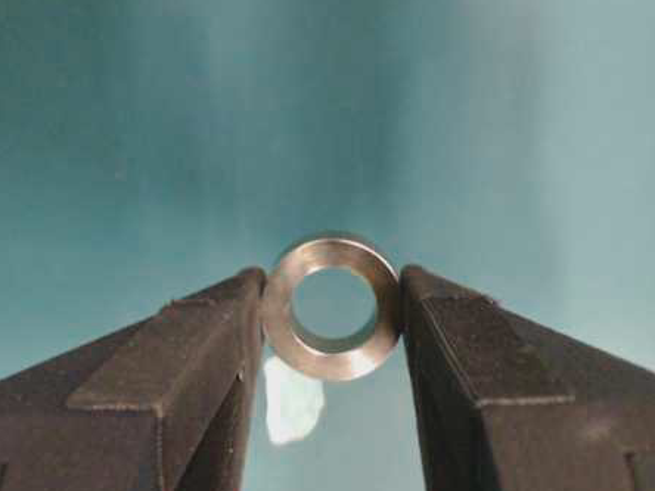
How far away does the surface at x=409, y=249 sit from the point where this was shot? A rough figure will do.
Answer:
0.18 m
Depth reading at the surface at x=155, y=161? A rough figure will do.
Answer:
0.18 m
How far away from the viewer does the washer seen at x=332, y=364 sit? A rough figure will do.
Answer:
0.16 m
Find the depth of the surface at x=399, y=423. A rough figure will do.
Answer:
0.18 m
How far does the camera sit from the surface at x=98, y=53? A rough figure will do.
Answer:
0.18 m
